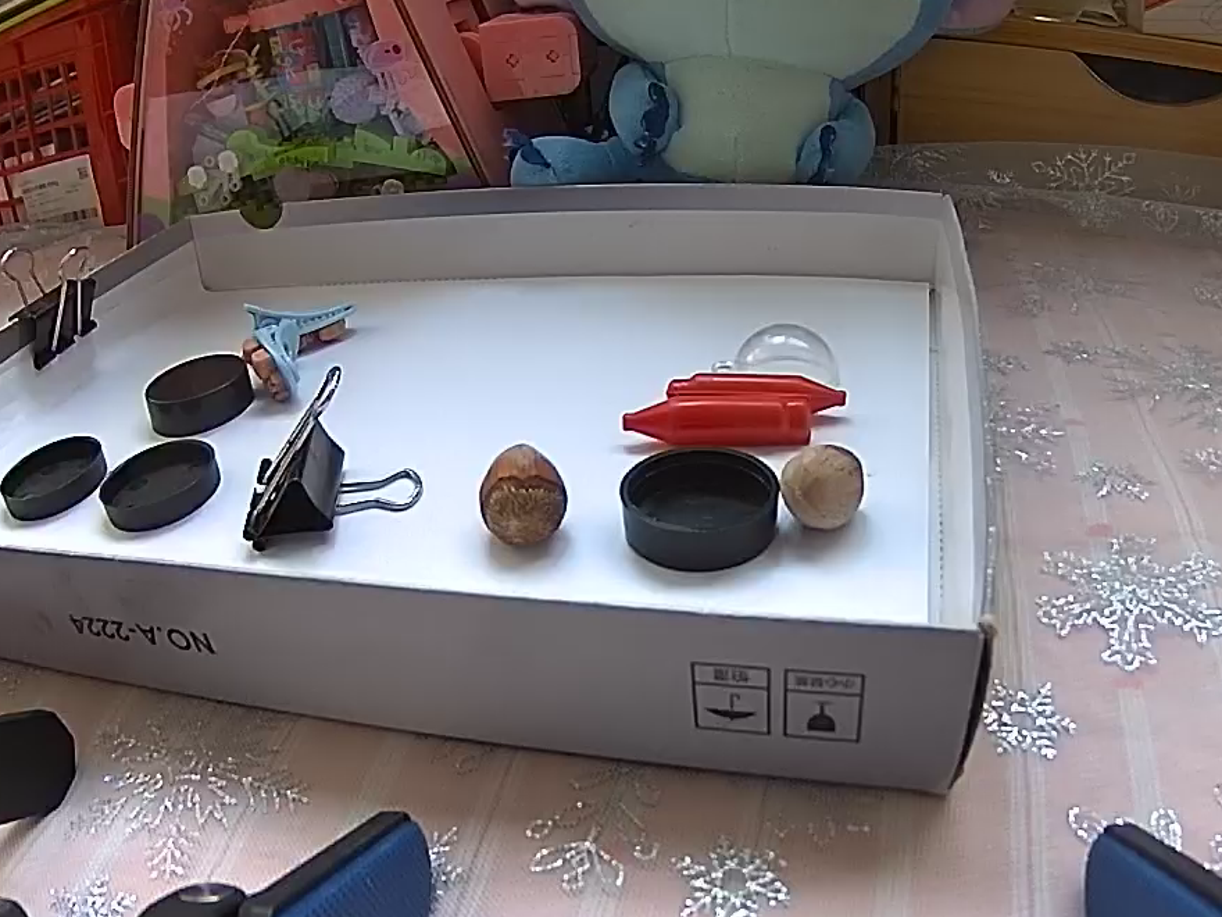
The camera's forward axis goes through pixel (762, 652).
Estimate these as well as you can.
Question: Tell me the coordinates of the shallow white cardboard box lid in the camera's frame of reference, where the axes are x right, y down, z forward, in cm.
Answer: (-7.3, -8.5, 31.9)

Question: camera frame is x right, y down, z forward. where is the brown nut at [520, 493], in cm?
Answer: (-5.1, -1.9, 21.0)

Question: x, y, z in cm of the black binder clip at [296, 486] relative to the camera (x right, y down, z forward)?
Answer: (-10.4, -2.1, 21.3)

